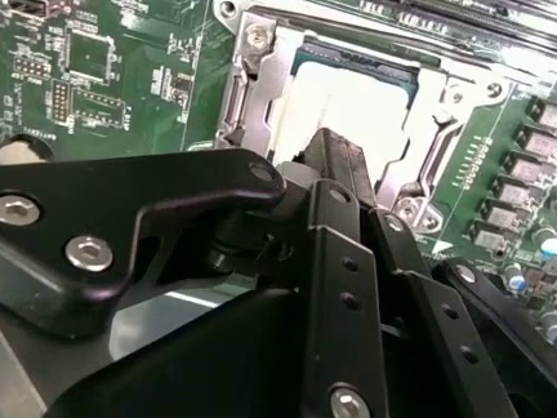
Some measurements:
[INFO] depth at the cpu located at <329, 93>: 17.2 cm.
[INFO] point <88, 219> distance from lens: 8.0 cm.
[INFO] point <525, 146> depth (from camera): 17.5 cm.
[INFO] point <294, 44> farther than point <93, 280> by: 9.6 cm.
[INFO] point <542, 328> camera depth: 21.5 cm.
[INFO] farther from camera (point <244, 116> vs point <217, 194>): Point <244, 116>.
